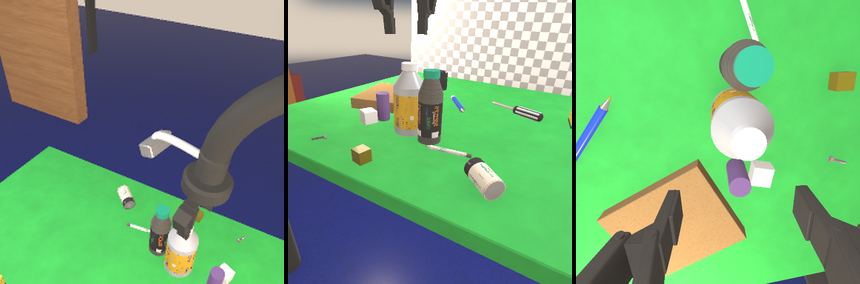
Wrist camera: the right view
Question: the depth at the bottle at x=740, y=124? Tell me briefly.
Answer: Roughly 19.8 centimetres from the viewpoint.

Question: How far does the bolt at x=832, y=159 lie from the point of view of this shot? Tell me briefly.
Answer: Approximately 33.7 centimetres.

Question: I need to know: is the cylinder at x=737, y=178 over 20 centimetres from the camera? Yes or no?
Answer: yes

